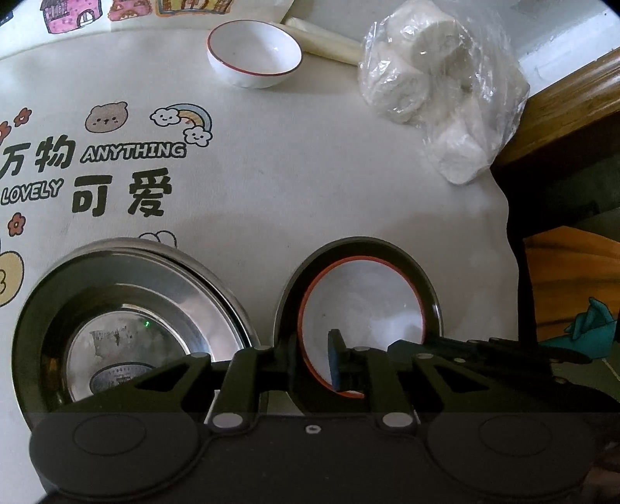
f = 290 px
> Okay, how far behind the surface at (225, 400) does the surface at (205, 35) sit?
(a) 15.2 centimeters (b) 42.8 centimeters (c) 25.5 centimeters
(a)
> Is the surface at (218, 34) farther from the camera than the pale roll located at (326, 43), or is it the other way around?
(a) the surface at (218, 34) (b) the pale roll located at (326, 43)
(b)
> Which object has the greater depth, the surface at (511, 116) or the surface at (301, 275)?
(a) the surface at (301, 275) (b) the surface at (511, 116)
(b)
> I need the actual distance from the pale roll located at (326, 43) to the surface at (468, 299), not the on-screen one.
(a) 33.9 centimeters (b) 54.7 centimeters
(a)
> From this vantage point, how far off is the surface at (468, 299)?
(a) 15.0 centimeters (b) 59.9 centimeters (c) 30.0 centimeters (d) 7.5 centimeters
(c)
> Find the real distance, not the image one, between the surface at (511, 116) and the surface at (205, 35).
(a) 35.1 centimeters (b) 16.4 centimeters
(a)
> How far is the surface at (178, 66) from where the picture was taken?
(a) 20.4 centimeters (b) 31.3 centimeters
(a)
